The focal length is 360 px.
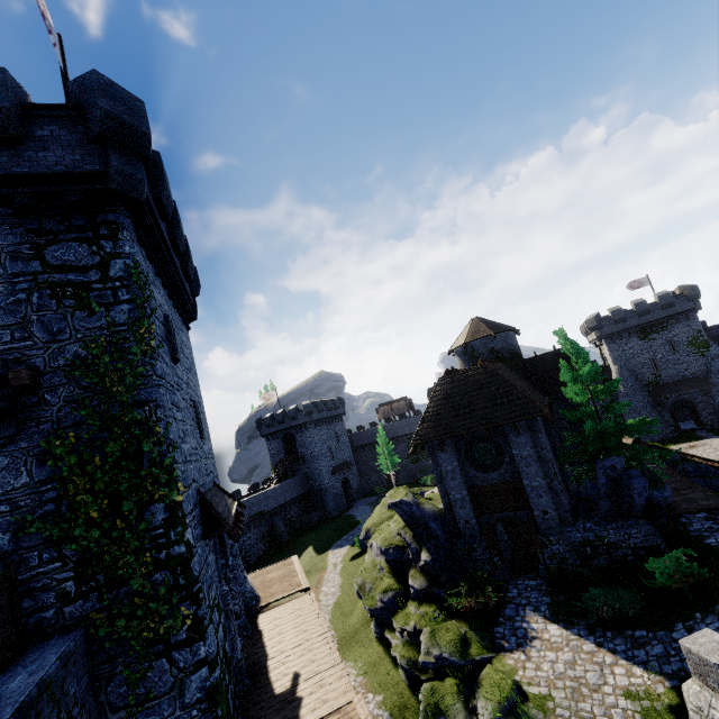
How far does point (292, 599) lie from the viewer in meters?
15.5

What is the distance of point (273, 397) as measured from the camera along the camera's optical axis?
5903 centimetres

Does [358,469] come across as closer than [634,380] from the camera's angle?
No

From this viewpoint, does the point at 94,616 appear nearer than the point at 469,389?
Yes

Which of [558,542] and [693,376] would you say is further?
[693,376]

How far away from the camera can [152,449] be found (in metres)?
8.52

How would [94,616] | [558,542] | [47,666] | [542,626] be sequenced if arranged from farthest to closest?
[558,542] > [542,626] > [94,616] > [47,666]

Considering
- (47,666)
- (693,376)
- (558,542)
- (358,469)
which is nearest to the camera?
(47,666)

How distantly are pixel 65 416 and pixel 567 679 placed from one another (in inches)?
673

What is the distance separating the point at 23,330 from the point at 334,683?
11901 mm

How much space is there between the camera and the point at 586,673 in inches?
476

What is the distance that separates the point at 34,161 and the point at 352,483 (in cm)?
5770

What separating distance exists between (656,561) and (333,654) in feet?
40.1

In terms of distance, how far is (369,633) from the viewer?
2058 centimetres

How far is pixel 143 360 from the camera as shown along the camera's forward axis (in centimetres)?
901

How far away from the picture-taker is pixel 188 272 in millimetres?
16875

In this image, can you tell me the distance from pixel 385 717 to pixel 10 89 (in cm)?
2454

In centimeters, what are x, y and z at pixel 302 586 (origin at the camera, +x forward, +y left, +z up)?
(1600, 253, -1012)

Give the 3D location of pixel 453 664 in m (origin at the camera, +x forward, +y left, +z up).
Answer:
(13.97, -3.64, -11.85)

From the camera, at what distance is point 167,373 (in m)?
10.4

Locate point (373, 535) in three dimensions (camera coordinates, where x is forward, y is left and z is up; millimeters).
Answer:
(23922, -934, -11699)

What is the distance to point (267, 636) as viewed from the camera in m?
13.1

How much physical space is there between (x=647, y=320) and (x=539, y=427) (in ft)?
131
